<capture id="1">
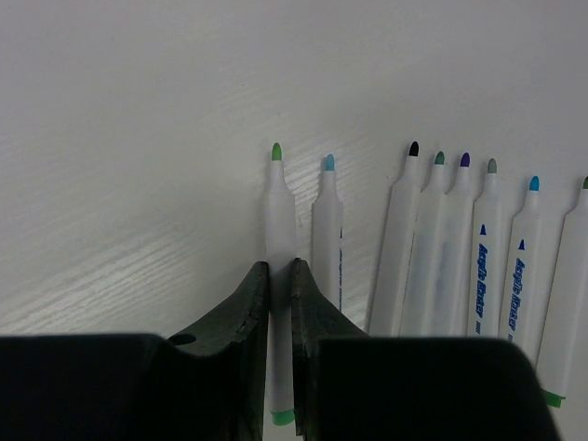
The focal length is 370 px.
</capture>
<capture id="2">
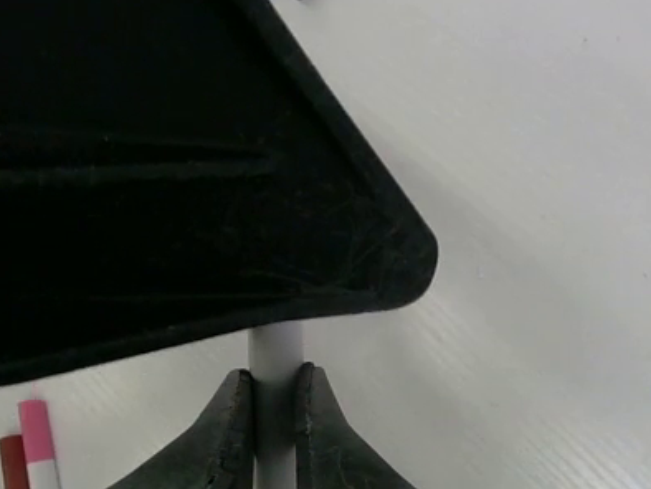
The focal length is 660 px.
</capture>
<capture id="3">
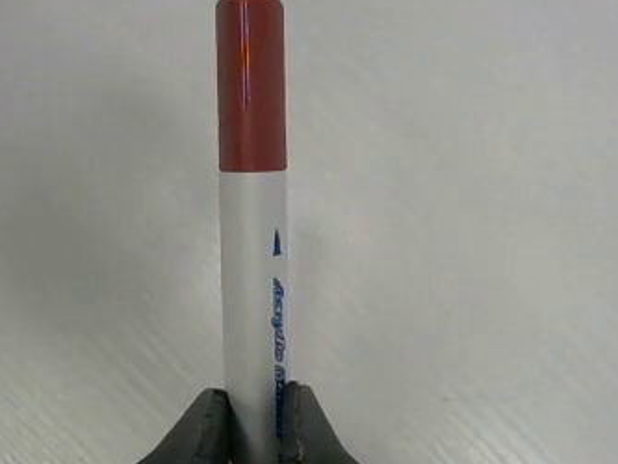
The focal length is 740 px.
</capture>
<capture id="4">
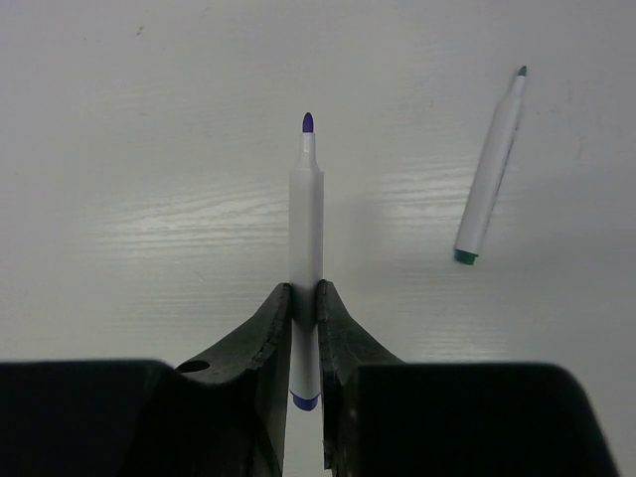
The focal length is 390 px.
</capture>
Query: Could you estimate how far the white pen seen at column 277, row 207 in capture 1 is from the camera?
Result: Looks like 15.6 cm.
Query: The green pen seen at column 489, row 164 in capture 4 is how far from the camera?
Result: The camera is 21.7 cm from the green pen seen at column 489, row 164 in capture 4.
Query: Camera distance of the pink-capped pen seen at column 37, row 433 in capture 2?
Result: It's 30.1 cm away.
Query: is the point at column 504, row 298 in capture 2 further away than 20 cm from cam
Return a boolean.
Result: true
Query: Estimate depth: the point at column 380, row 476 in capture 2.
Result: Roughly 8.4 cm from the viewpoint.
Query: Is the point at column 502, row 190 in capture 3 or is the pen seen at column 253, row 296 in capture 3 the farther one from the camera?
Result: The point at column 502, row 190 in capture 3 is further away.
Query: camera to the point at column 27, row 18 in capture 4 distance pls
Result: 24.2 cm or so.
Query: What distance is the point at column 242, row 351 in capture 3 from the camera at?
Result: Estimated at 13.4 cm.
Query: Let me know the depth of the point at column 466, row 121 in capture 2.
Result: 30.8 cm, roughly.
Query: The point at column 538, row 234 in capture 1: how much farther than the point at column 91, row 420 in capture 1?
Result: 14.4 cm behind.
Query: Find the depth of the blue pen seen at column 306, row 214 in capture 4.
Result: Close to 13.3 cm.
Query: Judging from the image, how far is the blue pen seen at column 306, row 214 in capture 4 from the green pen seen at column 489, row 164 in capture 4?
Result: I get 13.4 cm.
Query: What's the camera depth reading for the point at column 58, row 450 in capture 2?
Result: The point at column 58, row 450 in capture 2 sits about 30.0 cm away.
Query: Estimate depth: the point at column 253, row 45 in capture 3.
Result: The point at column 253, row 45 in capture 3 sits about 12.8 cm away.
